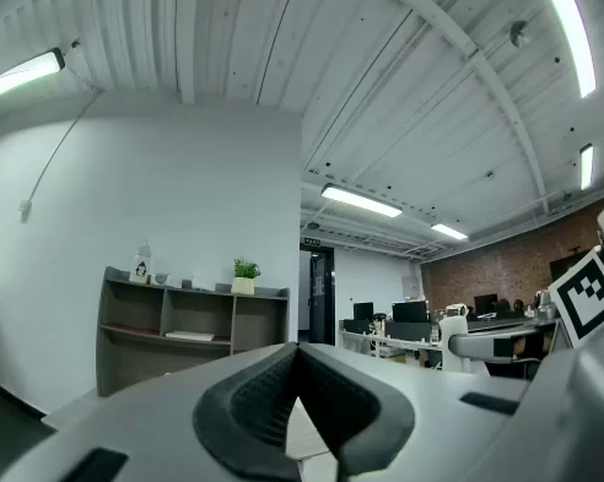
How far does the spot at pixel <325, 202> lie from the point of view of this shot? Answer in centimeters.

Approximately 277.1 centimeters.

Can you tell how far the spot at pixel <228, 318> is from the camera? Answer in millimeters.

Around 811 millimeters.

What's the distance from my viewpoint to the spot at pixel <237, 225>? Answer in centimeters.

Estimated at 98.4 centimeters.

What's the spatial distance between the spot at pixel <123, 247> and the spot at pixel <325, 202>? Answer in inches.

About 98.1 inches, straight-line.

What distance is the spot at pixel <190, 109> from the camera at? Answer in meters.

The camera is 1.139 meters from the spot at pixel <190, 109>.

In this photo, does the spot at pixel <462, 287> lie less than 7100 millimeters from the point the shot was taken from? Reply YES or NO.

YES

